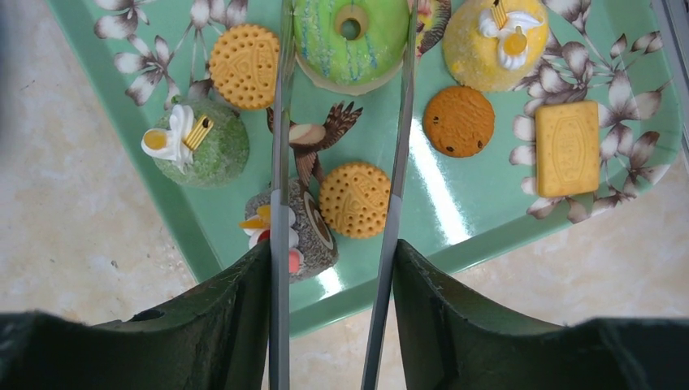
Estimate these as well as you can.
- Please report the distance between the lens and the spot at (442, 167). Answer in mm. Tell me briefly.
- Relative to the camera, the spot at (442, 167) sits at a depth of 224 millimeters.
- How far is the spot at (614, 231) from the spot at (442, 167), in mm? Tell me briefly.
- The distance of the spot at (614, 231) from the spot at (442, 167) is about 125 millimeters.
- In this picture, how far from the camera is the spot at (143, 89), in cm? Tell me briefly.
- The spot at (143, 89) lies at roughly 22.1 centimeters from the camera.
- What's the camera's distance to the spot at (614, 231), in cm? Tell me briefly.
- From the lens, the spot at (614, 231) is about 23.2 centimeters away.
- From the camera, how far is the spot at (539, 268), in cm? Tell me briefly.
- The z-distance from the camera to the spot at (539, 268) is 23.7 centimeters.
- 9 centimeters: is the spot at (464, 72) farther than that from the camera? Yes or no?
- yes
